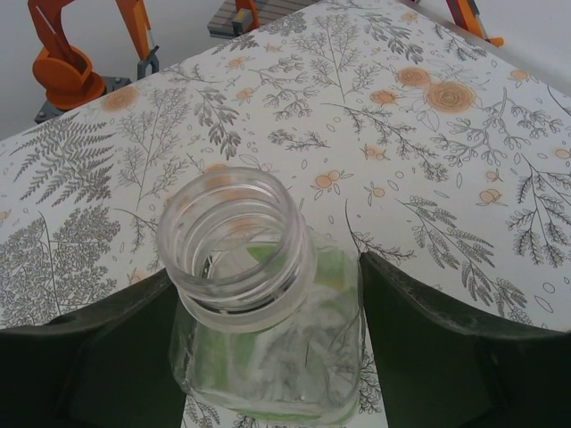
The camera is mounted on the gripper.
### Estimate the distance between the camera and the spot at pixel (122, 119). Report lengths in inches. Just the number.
14.1

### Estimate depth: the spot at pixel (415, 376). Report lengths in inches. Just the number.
3.3

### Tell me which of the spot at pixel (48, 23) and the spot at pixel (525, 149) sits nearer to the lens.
spot at pixel (525, 149)

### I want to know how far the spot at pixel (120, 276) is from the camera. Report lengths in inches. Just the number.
10.0

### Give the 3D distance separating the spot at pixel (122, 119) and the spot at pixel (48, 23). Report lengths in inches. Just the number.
5.5

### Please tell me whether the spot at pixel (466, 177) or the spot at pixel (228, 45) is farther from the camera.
spot at pixel (228, 45)

